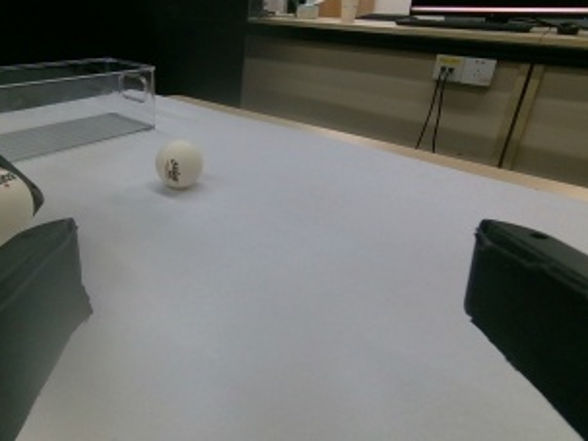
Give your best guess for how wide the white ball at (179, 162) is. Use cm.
3.7 centimetres
